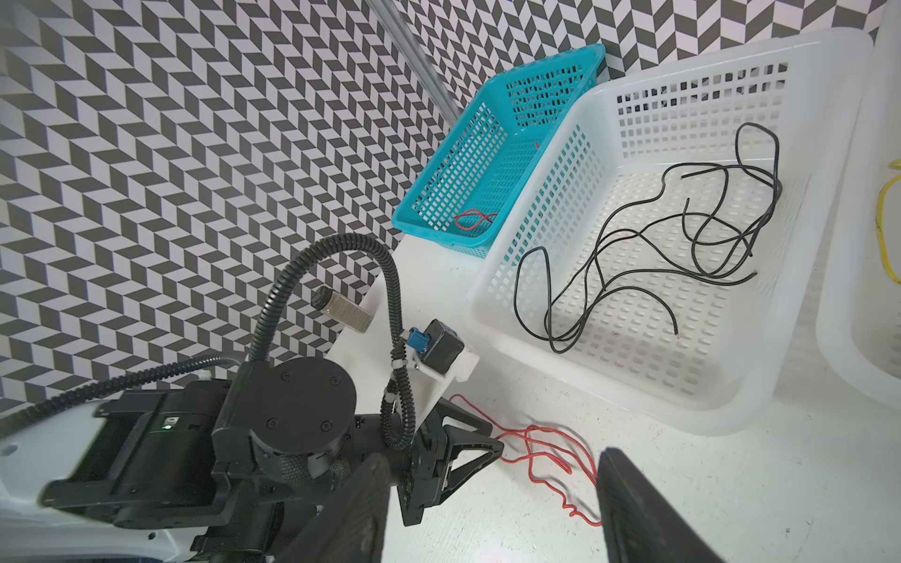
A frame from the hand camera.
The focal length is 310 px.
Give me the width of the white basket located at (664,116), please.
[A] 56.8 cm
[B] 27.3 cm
[B] 27.3 cm
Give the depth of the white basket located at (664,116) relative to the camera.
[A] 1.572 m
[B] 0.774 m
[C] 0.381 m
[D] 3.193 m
[C] 0.381 m
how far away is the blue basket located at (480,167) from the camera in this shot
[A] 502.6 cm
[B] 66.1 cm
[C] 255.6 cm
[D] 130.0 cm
[B] 66.1 cm
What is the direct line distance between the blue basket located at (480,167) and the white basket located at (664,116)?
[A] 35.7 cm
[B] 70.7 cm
[A] 35.7 cm
